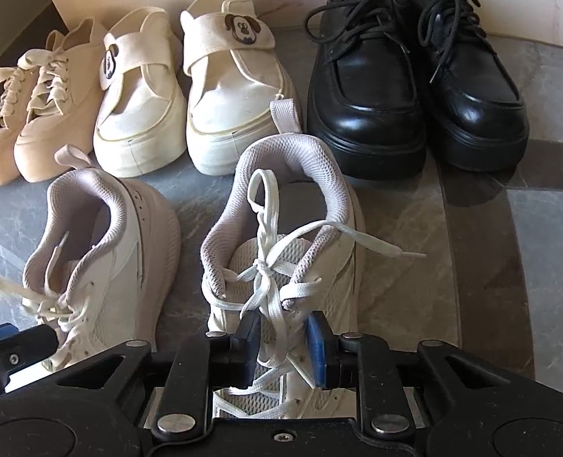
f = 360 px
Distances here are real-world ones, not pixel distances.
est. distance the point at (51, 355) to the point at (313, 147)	6.7 inches.
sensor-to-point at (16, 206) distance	13.6 inches.
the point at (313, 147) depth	6.6 inches.
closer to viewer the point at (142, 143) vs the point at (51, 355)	The point at (51, 355).
